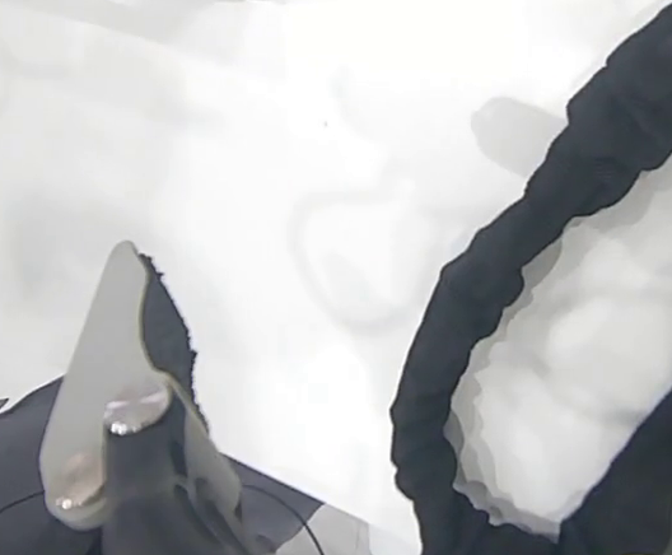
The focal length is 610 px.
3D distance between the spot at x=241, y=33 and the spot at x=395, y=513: 21.6 cm.
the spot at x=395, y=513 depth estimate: 29.1 cm.
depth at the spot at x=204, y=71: 24.1 cm.
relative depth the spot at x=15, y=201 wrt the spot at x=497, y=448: 10.6 cm.
